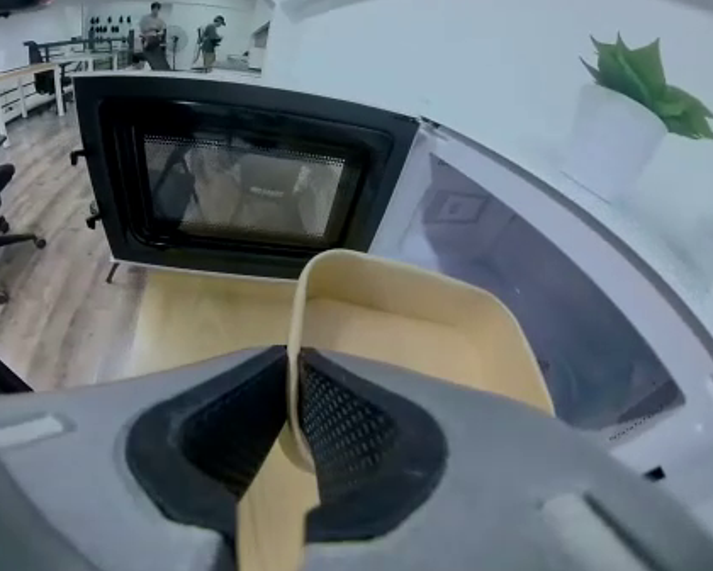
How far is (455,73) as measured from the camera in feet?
1.645

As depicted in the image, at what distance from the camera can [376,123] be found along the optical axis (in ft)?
0.706

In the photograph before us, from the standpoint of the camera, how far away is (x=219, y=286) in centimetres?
31.6

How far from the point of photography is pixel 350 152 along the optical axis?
23.7 centimetres

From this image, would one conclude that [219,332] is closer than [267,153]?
No

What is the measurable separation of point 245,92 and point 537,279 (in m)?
0.490

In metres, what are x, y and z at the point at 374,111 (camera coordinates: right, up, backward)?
(0.023, 0.158, -0.204)

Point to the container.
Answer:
(413, 339)

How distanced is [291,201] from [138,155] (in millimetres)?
177

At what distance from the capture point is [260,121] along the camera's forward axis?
7.30 inches

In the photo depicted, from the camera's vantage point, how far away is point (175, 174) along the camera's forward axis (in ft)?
0.679

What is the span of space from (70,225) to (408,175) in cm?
175.8

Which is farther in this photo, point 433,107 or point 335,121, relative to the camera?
point 433,107

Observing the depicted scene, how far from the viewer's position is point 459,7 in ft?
1.366

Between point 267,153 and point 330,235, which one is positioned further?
point 330,235

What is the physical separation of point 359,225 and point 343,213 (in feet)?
0.085

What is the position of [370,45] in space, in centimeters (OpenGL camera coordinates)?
(10.8, 93.2, -75.4)

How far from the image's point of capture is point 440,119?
21.6cm
